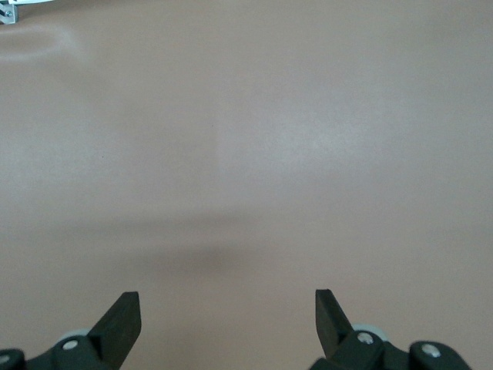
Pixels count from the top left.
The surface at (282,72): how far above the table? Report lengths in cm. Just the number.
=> 0.0
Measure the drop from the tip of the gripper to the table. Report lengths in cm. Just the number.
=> 45.3
